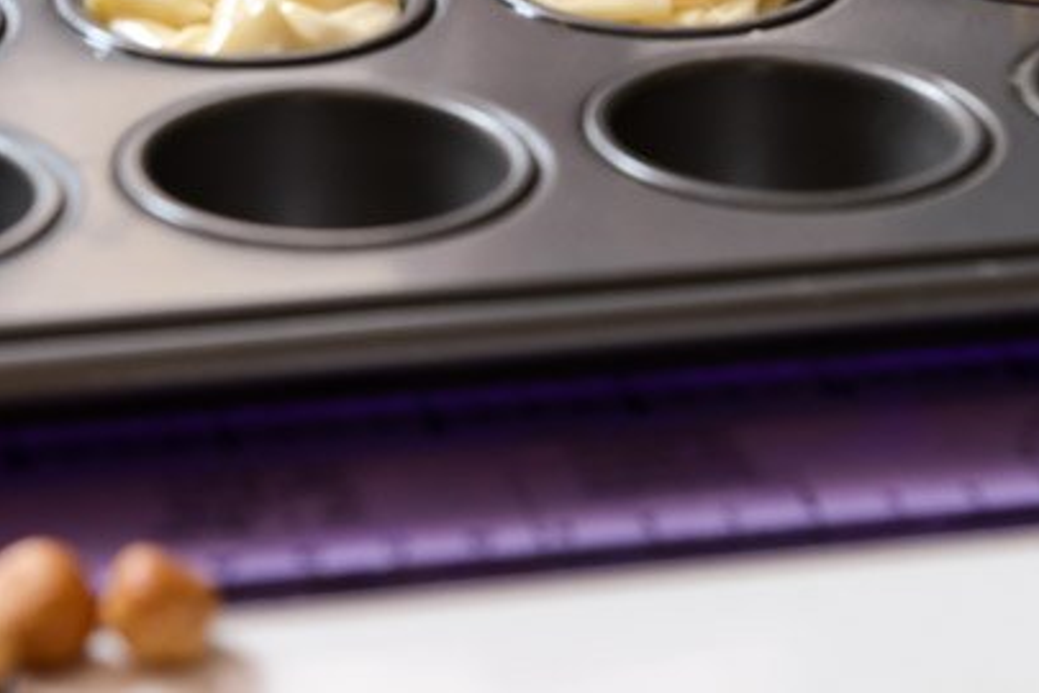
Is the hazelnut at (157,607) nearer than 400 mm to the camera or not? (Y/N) N
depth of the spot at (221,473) 625 mm
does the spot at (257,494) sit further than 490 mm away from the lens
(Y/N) Y
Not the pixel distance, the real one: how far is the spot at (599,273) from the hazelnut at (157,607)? 95 mm
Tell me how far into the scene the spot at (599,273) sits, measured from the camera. 640 mm
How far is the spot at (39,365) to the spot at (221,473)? 32 mm
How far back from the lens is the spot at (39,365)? 618 mm
